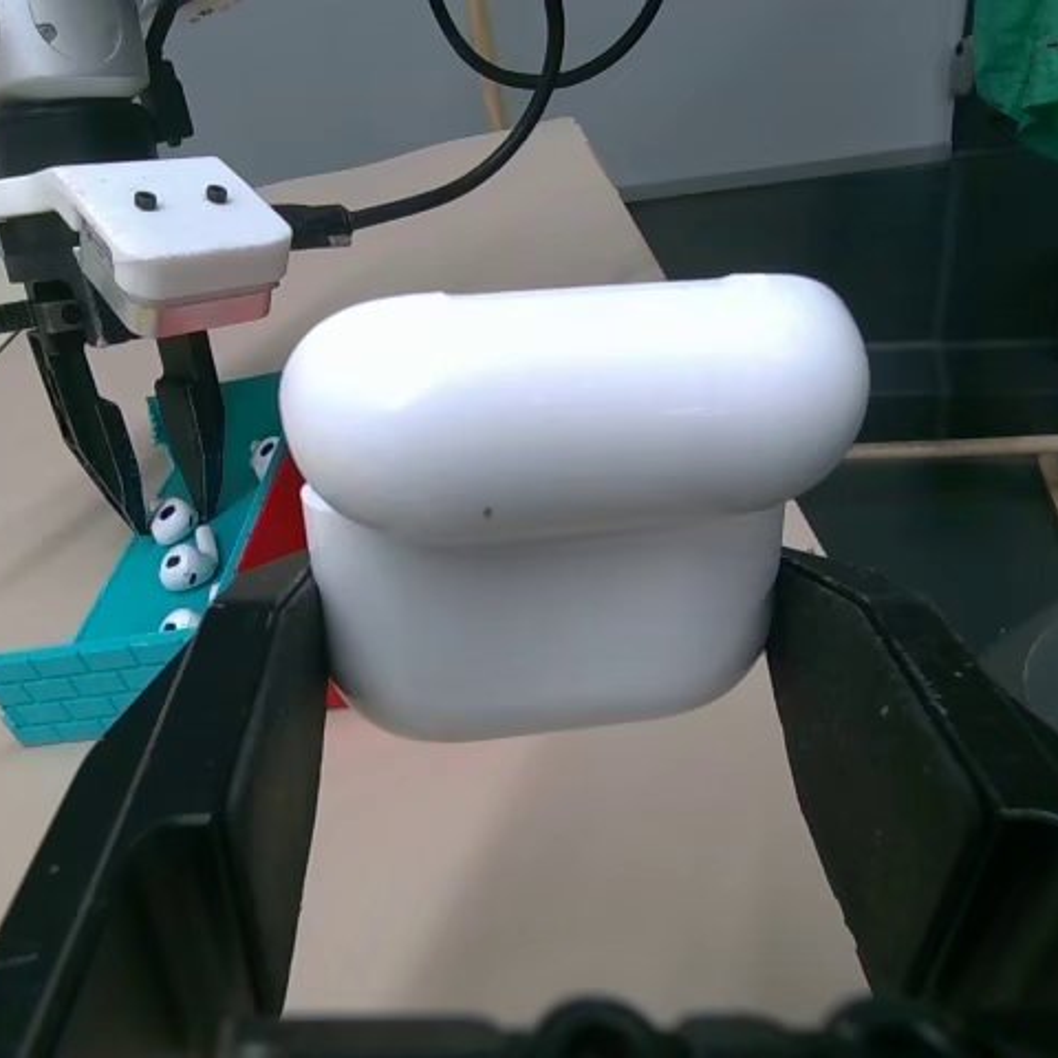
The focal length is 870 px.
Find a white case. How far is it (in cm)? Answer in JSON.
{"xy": [576, 516], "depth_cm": 7.4}
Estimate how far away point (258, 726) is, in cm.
6.7
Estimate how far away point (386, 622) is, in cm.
8.6
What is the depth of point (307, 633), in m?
0.086
